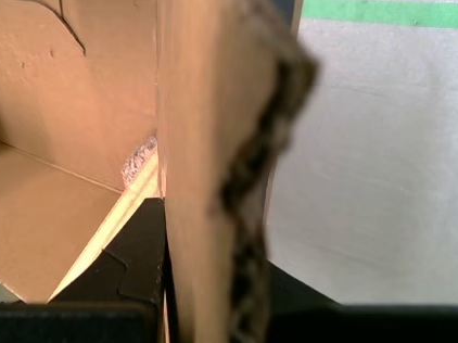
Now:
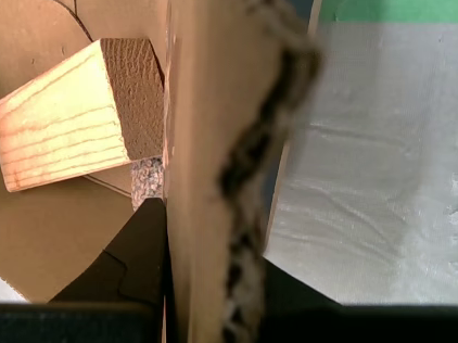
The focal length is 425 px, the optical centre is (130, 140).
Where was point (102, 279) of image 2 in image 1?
on the gripper
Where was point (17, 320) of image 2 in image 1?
on the gripper
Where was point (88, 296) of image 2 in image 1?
on the gripper
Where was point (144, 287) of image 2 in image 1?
on the gripper
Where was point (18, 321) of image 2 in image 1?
on the gripper
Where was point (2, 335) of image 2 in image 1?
on the gripper
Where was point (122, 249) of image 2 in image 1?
on the gripper
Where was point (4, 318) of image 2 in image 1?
on the gripper
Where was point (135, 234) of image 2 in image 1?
on the gripper
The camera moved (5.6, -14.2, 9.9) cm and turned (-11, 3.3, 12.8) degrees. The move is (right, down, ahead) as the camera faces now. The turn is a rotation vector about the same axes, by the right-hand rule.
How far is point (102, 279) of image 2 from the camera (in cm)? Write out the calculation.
Same point in image 1: it moves with the camera, so can't triangulate
Depth ≈ 6.4 cm
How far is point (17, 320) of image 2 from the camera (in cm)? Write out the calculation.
Same point in image 1: it moves with the camera, so can't triangulate
Depth ≈ 3.5 cm
